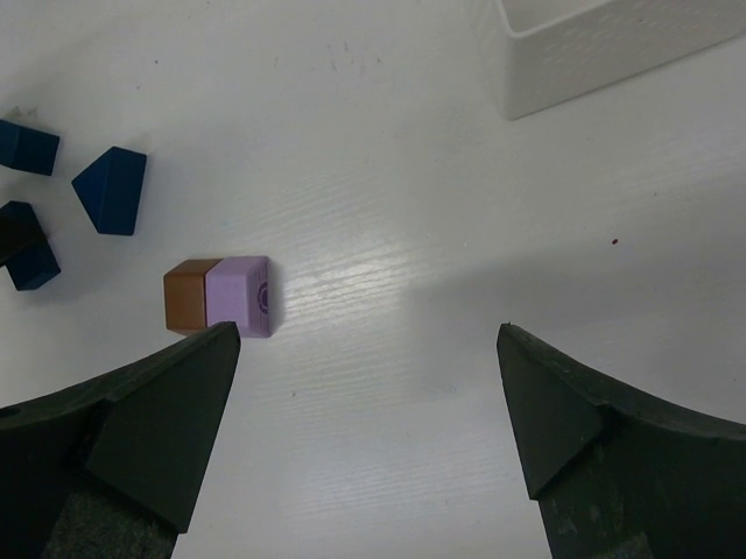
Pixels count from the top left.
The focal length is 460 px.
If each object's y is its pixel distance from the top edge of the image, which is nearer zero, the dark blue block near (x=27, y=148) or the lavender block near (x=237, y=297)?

the dark blue block

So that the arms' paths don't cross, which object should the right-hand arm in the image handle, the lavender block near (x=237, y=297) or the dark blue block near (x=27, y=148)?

the lavender block

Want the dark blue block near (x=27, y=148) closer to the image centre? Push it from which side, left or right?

left

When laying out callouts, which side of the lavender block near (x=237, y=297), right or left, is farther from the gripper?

left

